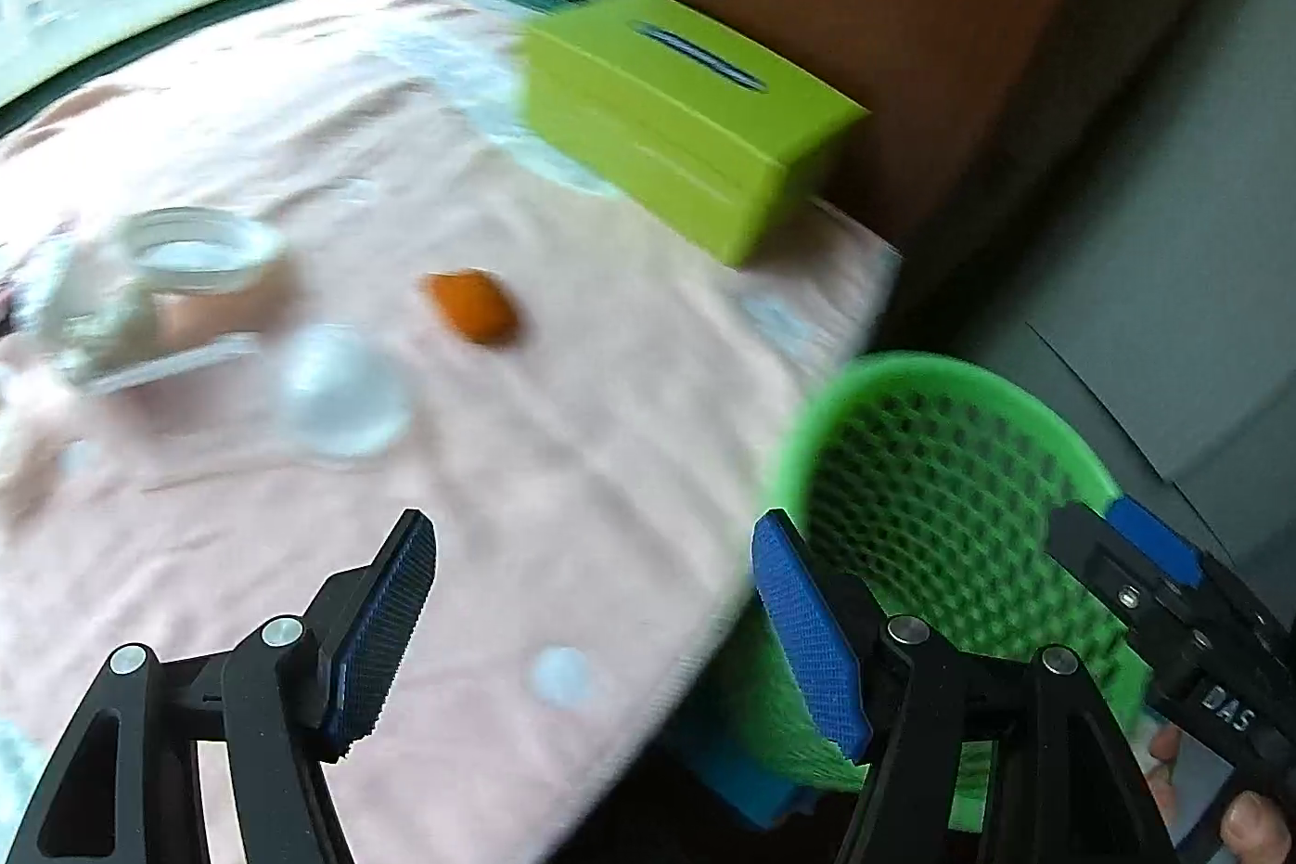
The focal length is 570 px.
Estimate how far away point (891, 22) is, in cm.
31.1
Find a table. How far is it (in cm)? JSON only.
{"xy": [591, 484], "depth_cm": 24.8}
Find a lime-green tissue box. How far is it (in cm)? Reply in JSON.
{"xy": [684, 122], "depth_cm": 30.6}
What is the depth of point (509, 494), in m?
0.238
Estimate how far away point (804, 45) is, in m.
0.364
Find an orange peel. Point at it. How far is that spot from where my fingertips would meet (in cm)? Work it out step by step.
Where the fingertips would meet: at (588, 523), depth ≈ 13.1 cm
Orange peel: at (470, 303), depth ≈ 27.4 cm
Ahead = object depth − fingertip depth = 27.4 − 13.1 = 14.3 cm
Right of the fingertips ≈ -5.8 cm
Down from the fingertips ≈ -6.9 cm
Distance = √(ahead² + right² + down²) = √(14.3² + (-5.8)² + (-6.9)²) = 16.9 cm
